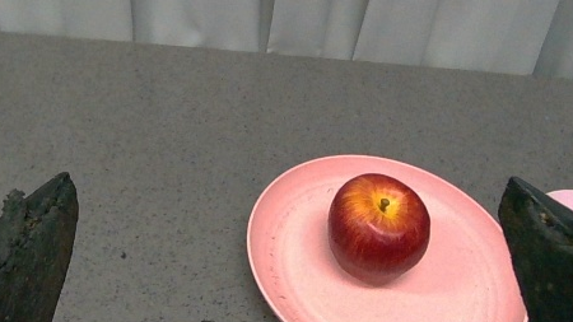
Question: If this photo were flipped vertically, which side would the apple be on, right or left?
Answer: Right

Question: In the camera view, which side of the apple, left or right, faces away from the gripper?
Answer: Right

